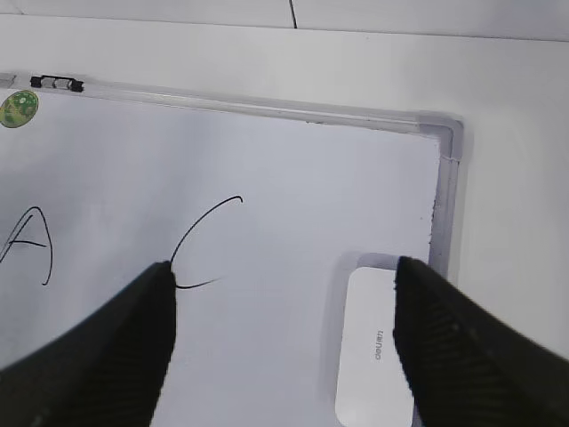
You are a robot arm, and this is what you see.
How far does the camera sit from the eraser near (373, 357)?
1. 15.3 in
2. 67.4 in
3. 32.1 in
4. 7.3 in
1.
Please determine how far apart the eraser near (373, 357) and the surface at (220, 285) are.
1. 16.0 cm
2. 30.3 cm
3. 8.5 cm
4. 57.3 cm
1.
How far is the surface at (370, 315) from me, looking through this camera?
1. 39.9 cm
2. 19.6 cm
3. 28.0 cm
1.
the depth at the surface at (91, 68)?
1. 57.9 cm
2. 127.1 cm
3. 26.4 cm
1.
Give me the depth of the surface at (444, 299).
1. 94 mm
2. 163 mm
1.
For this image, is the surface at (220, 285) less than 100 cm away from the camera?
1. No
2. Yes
2.
